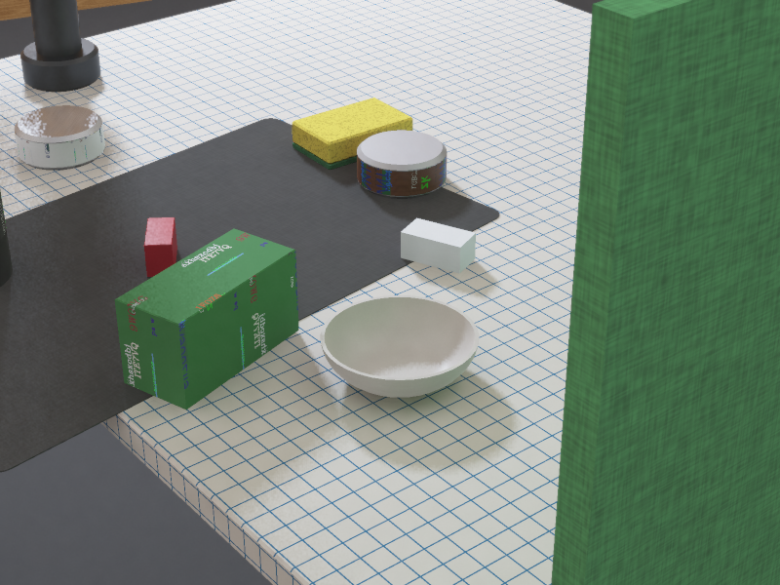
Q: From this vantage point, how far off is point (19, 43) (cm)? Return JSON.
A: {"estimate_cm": 388.0}
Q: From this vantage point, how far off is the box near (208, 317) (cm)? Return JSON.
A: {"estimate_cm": 103.8}
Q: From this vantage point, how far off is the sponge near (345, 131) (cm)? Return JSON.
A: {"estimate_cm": 140.4}
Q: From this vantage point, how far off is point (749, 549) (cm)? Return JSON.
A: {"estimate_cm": 72.8}
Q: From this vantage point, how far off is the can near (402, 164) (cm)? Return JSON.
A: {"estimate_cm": 132.6}
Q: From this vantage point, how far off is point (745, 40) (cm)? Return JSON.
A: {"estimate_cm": 55.4}
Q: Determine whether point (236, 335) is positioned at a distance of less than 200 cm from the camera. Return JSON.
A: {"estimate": true}
